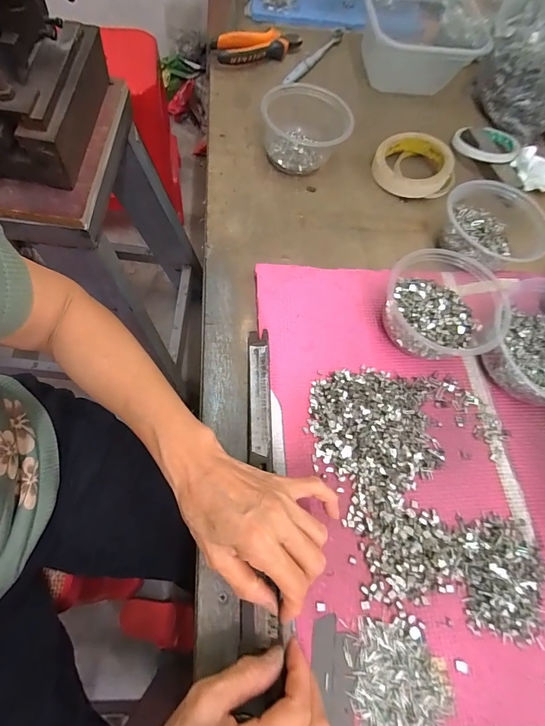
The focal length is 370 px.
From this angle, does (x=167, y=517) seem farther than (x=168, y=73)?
No

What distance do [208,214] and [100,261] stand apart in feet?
0.725

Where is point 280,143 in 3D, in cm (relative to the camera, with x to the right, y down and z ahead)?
(0.3, -29.7, 48.9)

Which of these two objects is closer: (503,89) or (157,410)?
(157,410)

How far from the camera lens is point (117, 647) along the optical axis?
2.744 feet

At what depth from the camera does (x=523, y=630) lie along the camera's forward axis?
1.125 ft

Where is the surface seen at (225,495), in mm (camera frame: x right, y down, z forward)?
(-40, 96, 276)

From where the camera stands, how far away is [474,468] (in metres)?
0.392

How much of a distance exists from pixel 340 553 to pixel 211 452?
0.476ft

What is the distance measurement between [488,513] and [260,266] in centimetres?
32.6

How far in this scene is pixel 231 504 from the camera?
271 millimetres

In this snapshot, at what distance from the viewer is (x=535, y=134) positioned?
0.601 m

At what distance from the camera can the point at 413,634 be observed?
1.067 feet

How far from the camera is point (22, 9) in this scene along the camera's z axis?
35.3 centimetres

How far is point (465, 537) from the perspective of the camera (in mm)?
360

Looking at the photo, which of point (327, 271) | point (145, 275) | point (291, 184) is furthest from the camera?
point (145, 275)

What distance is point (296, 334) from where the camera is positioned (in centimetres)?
40.3

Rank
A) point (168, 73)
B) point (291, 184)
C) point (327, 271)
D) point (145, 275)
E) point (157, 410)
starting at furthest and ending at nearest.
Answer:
point (168, 73) → point (145, 275) → point (291, 184) → point (327, 271) → point (157, 410)

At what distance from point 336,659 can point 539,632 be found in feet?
0.562

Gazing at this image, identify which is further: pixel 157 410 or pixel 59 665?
pixel 59 665

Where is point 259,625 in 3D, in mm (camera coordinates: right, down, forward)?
(-16, 201, 298)

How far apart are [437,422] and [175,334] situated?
0.738 meters

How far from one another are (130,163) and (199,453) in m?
0.634
